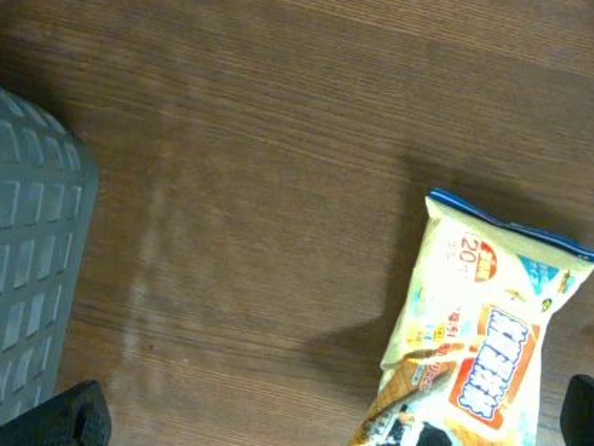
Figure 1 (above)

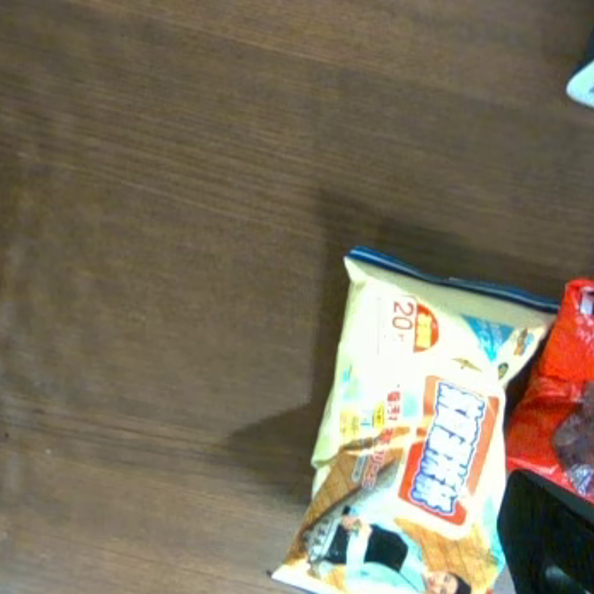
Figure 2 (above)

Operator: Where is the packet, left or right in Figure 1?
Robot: Right
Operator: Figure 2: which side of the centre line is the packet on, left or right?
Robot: Right
